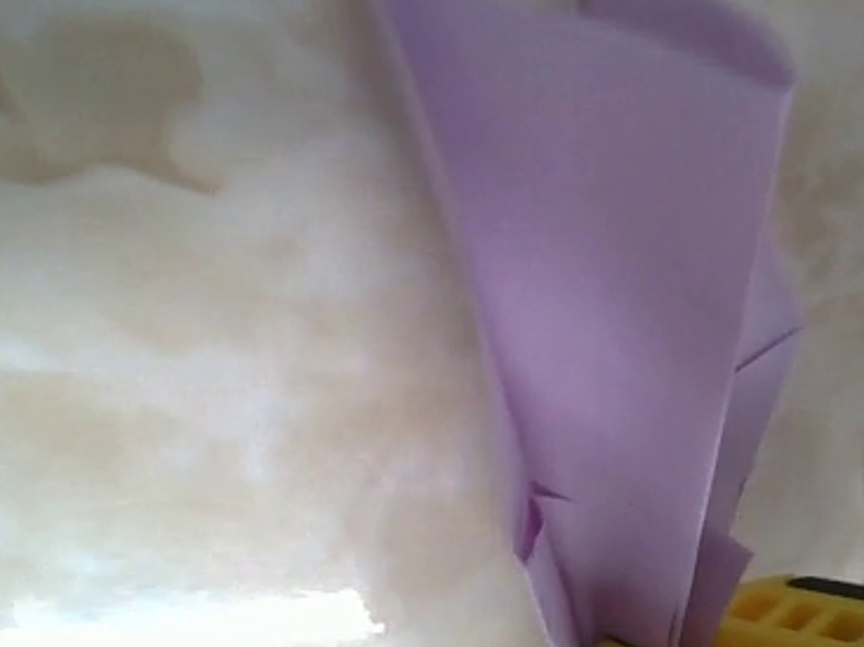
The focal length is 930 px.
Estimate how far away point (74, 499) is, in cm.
15.6
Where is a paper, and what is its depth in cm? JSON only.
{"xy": [603, 139], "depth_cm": 16.5}
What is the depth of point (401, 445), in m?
0.184
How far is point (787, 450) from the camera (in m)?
0.239
